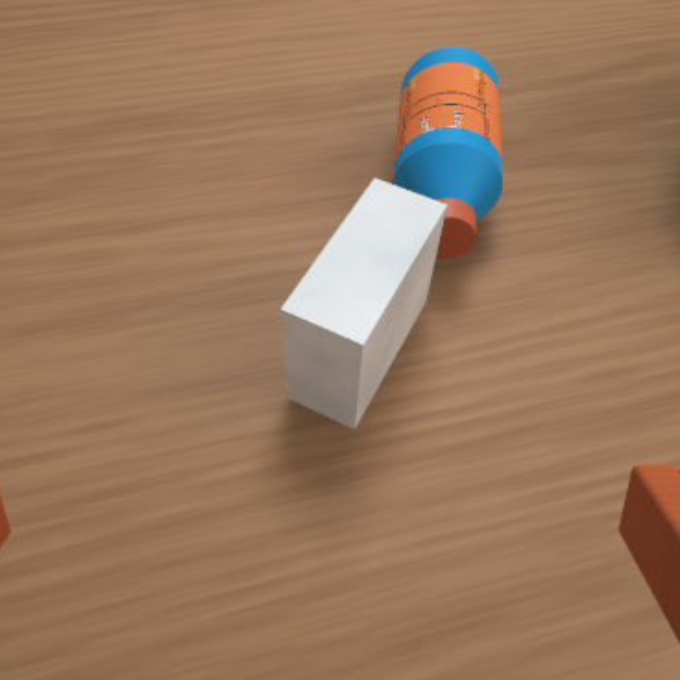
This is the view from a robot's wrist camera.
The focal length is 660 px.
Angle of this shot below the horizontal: 55°
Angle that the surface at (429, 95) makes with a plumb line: 60°
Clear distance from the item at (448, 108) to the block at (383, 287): 1.4 centimetres
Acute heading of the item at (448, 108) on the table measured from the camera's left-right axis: 84°
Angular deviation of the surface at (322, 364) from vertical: 0°
